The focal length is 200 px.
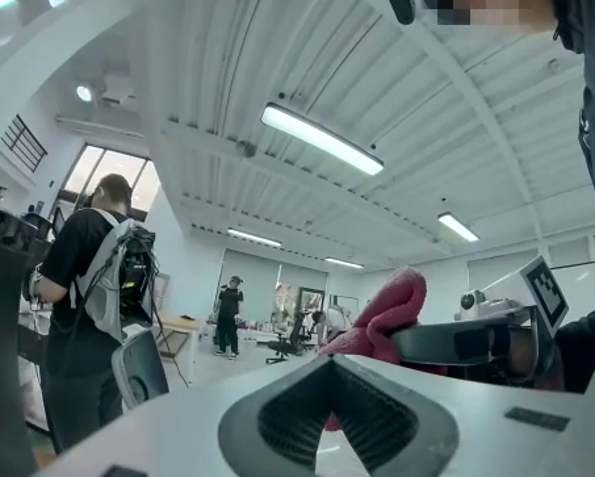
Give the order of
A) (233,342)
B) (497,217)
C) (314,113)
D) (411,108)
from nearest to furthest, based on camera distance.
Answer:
(411,108)
(314,113)
(497,217)
(233,342)

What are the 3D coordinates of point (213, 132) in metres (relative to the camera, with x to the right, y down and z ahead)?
(-1.026, -1.278, 2.226)

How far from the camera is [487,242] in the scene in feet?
10.18

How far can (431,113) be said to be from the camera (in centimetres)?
144.4

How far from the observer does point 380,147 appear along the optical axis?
79.20 inches

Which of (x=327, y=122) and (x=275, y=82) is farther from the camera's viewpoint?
(x=327, y=122)

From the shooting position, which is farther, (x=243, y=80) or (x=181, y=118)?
(x=181, y=118)

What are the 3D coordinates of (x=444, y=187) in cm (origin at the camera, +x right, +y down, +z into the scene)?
(199.7, -76.1, 227.5)

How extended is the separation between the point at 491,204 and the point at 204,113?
4.07 m

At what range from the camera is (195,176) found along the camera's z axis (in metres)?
3.19

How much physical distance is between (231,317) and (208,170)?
2829 millimetres

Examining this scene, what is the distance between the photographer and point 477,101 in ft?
3.43

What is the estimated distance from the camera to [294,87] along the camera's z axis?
5.190 ft

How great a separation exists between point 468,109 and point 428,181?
3.765ft

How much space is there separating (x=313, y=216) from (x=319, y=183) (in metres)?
1.20

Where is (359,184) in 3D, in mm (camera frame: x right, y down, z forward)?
(867, -788, 2725)

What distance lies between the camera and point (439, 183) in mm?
2241

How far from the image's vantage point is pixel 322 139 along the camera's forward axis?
65.69 inches

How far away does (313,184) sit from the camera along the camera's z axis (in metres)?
2.68

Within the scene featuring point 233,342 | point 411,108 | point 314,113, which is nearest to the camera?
point 411,108

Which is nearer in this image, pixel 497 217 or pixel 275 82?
pixel 275 82

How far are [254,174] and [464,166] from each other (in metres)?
2.82

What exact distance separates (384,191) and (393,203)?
367mm
